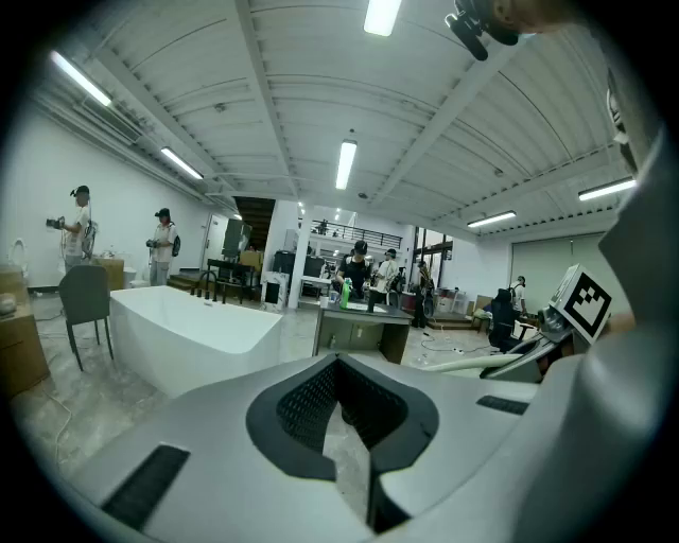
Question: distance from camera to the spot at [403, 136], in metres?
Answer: 1.723 metres

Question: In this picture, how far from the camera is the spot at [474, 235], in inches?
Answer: 149.8 inches

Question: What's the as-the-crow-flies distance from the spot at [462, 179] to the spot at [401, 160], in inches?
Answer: 45.7 inches

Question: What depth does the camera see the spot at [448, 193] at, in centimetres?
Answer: 265.3 centimetres

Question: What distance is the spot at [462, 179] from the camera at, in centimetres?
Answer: 216.8 centimetres

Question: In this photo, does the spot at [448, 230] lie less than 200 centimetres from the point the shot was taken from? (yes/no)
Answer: no

